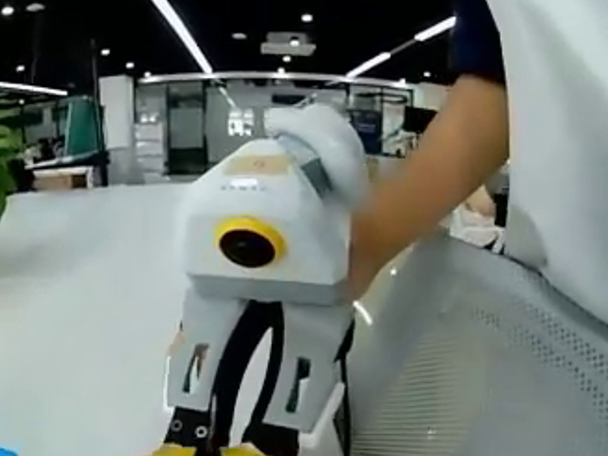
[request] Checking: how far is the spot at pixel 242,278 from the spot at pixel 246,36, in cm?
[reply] 537.4 cm
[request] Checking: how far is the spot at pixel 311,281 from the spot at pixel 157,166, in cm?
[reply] 526.8 cm
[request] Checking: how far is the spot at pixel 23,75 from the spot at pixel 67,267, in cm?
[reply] 485.4 cm
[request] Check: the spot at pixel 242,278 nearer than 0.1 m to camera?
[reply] No
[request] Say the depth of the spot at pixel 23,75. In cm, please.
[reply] 377.2 cm
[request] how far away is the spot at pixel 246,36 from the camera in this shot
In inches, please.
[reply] 190.1 in
